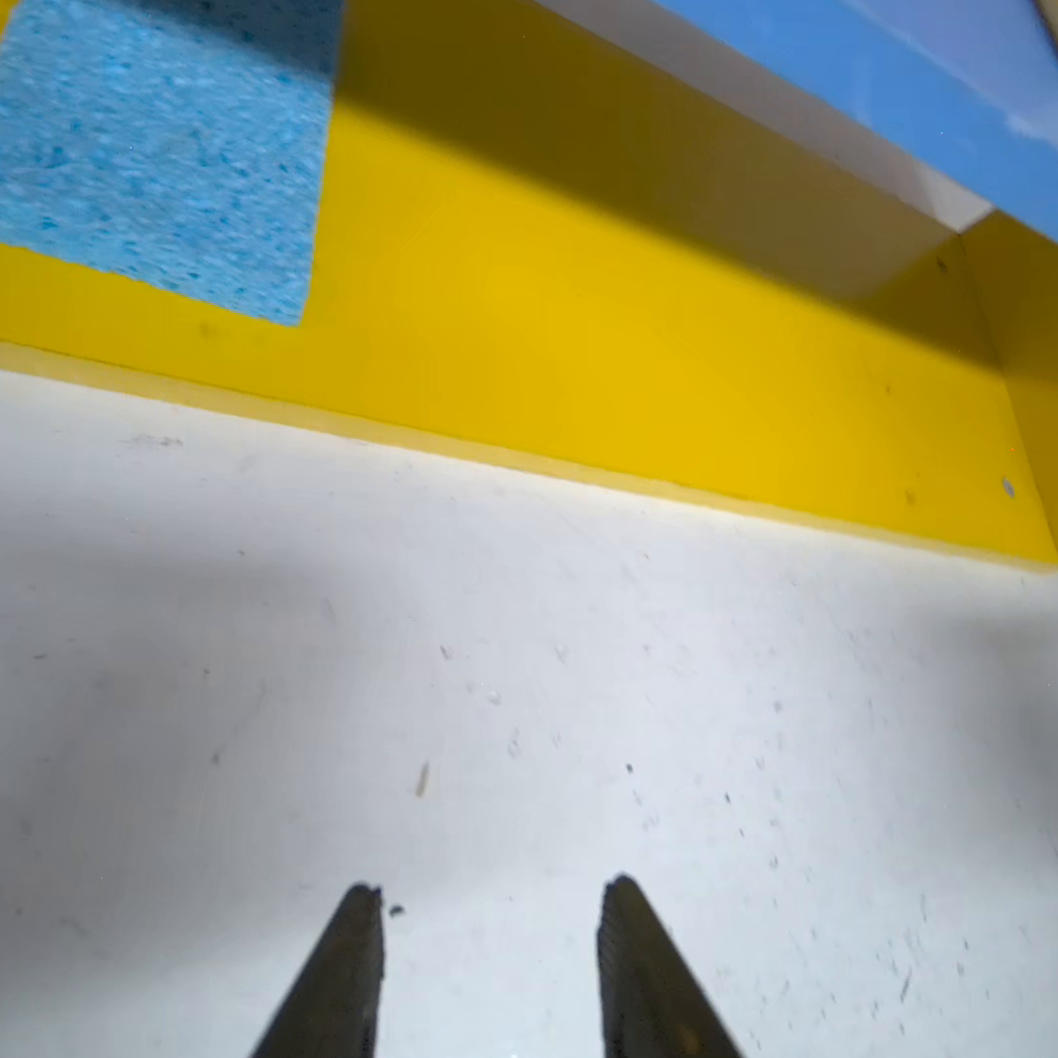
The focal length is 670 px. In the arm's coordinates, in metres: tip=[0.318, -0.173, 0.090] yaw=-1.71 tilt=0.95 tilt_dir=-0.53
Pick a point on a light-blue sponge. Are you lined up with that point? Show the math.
Light-blue sponge: at (148, 136)
Going straight down, the gripper lands at: (337, 871)
Gap right in the image ≈ -0.068 m
Gap up in the image ≈ 0.157 m
Image right, in the arm's axes = (cos(yaw), sin(yaw)) = (cos(-1.71), sin(-1.71)) = (-0.139, -0.990)
Image up, in the arm's axes = (-sin(yaw), cos(yaw)) = (0.990, -0.139)
Move = gap right * image right + gap up * image up = -0.068 * (-0.139, -0.990) + 0.157 * (0.990, -0.139) = (0.165, 0.045) m
Goal = tip + move = (0.318, -0.173) + (0.165, 0.045) = (0.483, -0.128) m
Length of the move = sqrt(0.165^2 + 0.045^2) = 0.171 m
Lined up (within 0.02 m)? 0.171 >= 0.02, so no
